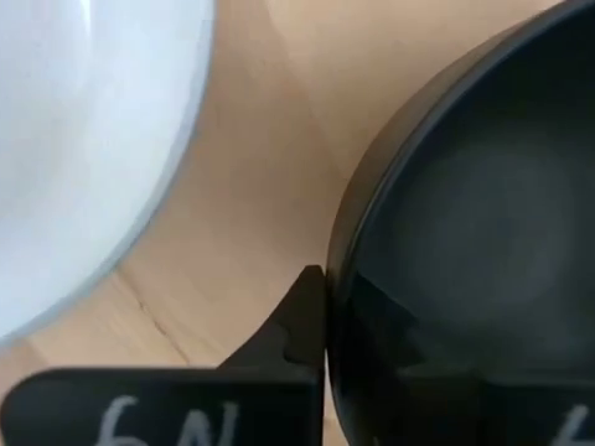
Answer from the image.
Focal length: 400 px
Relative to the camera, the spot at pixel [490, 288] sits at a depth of 144 millimetres.
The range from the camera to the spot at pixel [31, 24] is 114 millimetres.
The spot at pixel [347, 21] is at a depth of 144 millimetres.
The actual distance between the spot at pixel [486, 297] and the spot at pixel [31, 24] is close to 172 millimetres.
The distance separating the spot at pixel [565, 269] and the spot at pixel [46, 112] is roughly 184 millimetres.
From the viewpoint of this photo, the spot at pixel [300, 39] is 142 millimetres away.
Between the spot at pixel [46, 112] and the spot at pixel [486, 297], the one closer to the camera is the spot at pixel [46, 112].
